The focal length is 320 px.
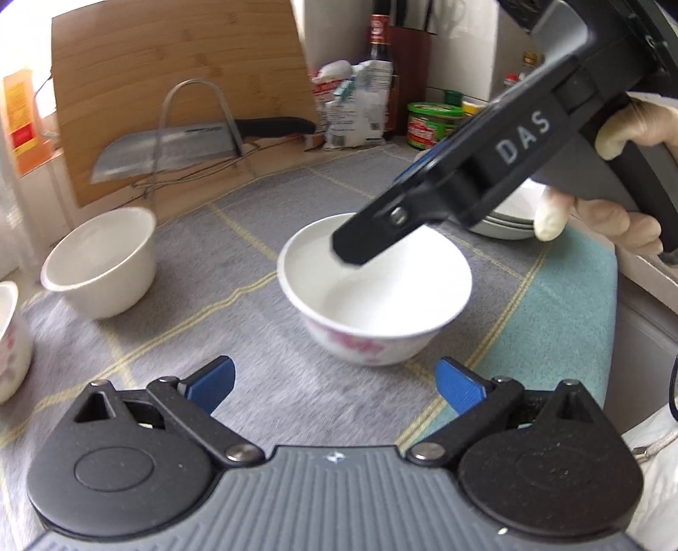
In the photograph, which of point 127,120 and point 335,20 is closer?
point 127,120

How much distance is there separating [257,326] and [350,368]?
70 mm

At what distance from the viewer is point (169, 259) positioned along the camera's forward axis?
26.4 cm

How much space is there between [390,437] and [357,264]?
95 millimetres

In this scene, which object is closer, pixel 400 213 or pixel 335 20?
pixel 400 213

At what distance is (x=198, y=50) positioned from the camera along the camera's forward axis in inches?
10.97

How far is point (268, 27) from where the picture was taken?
0.33 metres

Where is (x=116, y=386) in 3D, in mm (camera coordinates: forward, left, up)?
(164, 145, -67)

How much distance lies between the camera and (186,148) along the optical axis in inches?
12.02

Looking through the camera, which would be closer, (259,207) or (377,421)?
(377,421)

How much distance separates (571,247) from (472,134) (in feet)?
1.10

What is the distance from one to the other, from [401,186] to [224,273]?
0.19m

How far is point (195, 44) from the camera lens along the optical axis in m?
0.27

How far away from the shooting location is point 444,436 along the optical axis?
65 millimetres

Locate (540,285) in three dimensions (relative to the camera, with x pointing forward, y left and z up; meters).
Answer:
(0.248, -0.188, 0.000)

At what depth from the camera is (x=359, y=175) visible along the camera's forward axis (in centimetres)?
40.5

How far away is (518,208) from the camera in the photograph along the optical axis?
1.056ft

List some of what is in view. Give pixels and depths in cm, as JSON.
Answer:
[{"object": "grey checked cloth", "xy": [237, 237], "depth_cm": 29.0}, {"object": "sauce bottle", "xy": [380, 51], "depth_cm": 43.0}]
